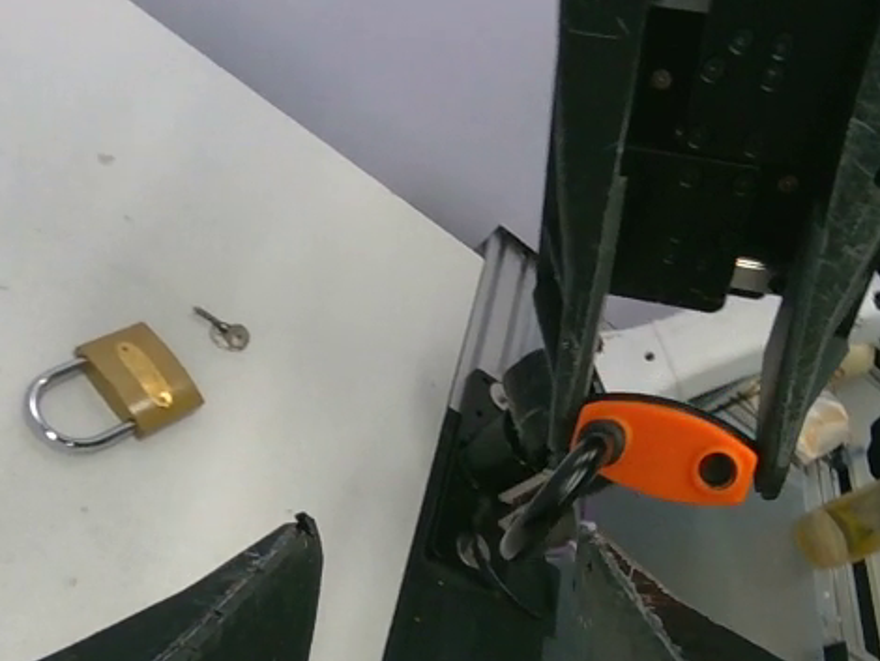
| the brass padlock actual length | 9 cm. |
| the brass padlock - width | 6 cm. |
| the small key observed depth | 58 cm. |
| distance from camera to the brass padlock | 50 cm. |
